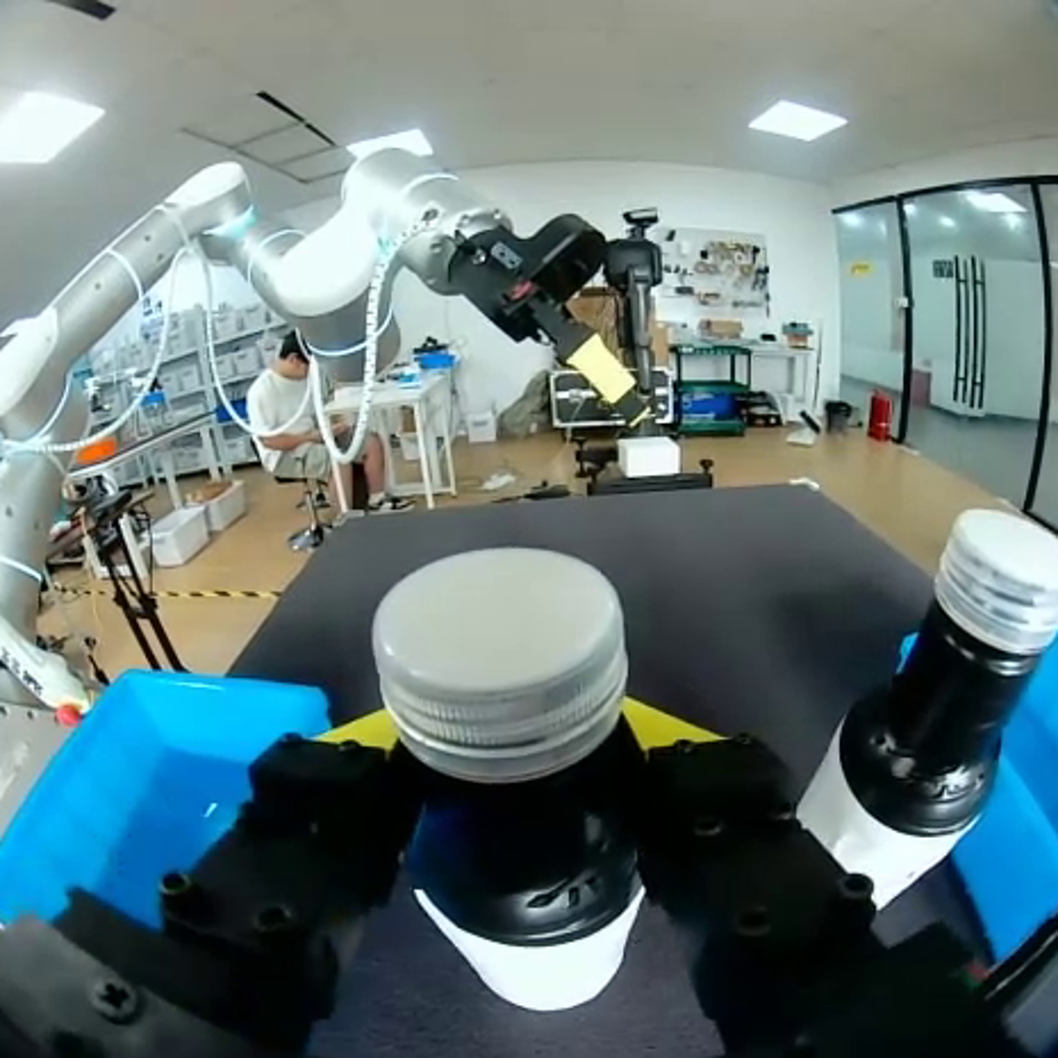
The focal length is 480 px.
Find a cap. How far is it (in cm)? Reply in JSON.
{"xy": [497, 642], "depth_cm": 7.4}
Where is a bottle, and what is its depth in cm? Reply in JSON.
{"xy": [899, 786], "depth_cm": 8.9}
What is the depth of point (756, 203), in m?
3.38
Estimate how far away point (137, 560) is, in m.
2.01
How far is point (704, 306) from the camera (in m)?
3.86
